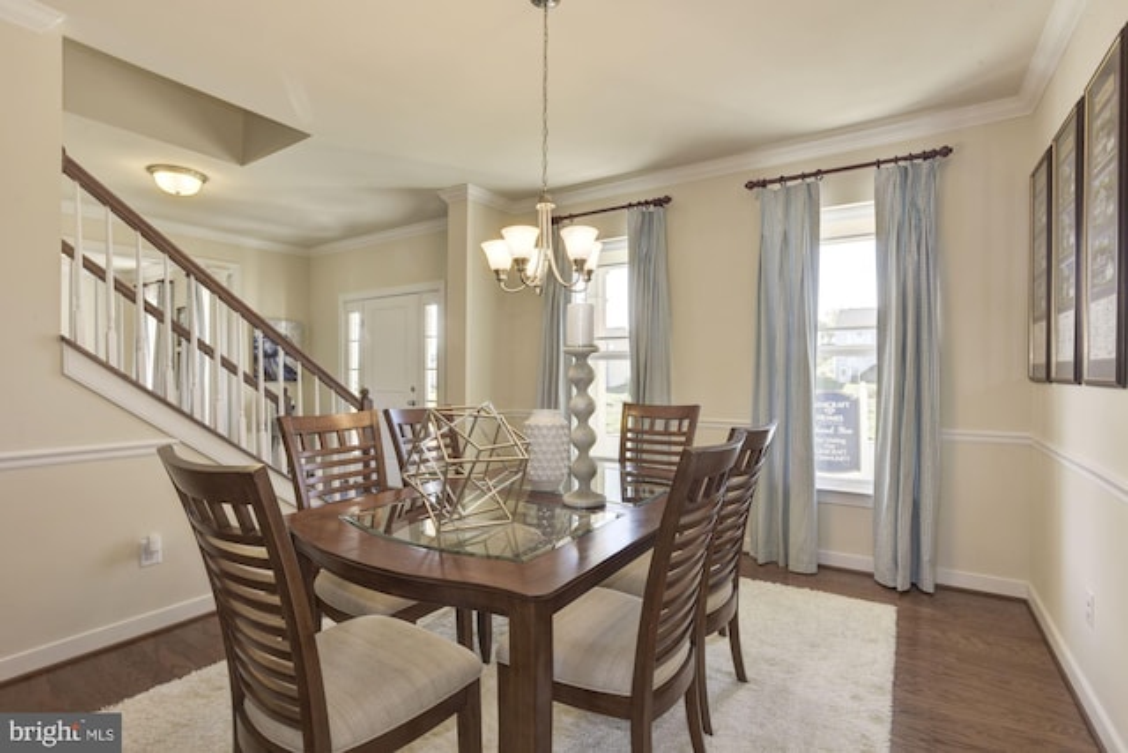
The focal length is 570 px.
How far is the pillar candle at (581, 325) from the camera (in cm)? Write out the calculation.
Opposite edges: (579, 302), (579, 347)
Actual size ~ 15.3 cm
Size in pixels = 347 - 302 = 45 px
Depth = focal length * actual size / size in pixels = 570 * 15.3 / 45 = 193.8 cm
